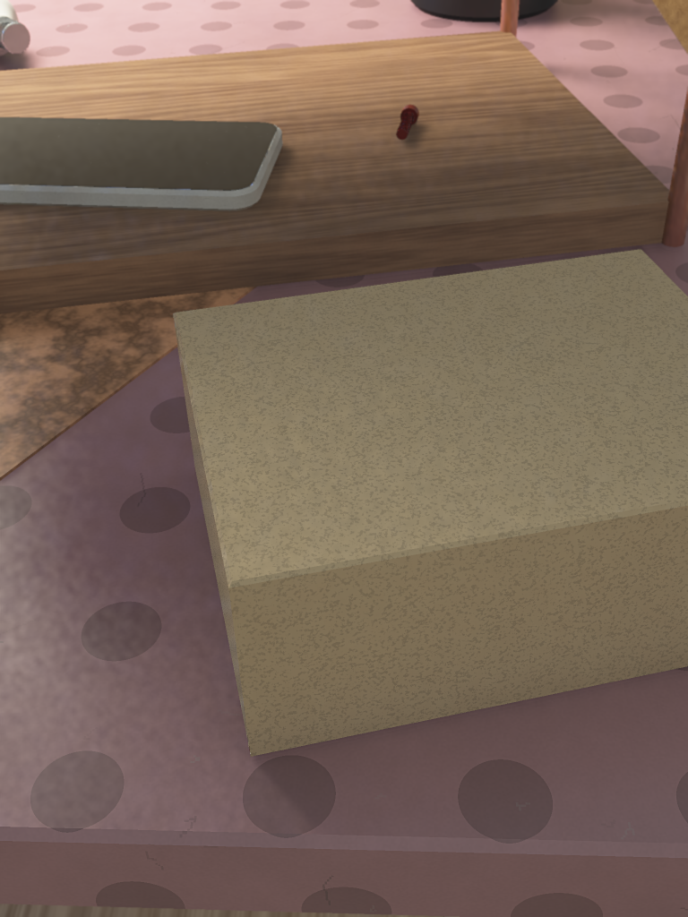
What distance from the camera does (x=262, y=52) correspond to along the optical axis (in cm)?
54.6

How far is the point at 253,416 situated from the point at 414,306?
0.060m

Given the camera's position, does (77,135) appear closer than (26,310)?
No

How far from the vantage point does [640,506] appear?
20.8 cm

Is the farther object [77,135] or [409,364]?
[77,135]

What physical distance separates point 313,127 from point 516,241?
122mm

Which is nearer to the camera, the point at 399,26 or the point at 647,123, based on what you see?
the point at 647,123

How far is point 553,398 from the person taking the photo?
23.8 cm

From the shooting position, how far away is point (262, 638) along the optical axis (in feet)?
0.672

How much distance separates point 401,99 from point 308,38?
16.3 centimetres

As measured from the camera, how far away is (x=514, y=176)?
417 millimetres

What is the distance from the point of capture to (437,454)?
8.78 inches

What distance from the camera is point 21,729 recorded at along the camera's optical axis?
0.234 metres

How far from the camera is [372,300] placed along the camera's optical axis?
0.274 meters

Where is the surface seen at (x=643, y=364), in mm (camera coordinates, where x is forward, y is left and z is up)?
(248, -70, 22)

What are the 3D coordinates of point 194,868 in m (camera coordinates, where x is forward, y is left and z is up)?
(0.219, 0.031, -0.085)

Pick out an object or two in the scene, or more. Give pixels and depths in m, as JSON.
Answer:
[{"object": "bolt", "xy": [407, 121], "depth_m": 0.450}]

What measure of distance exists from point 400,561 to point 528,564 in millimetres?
27
